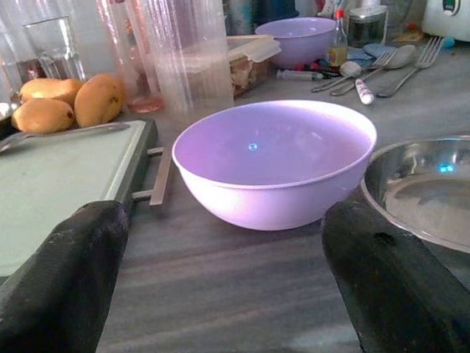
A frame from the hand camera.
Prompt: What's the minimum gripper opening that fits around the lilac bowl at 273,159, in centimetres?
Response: 11.5

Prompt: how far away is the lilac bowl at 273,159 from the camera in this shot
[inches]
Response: 11.2

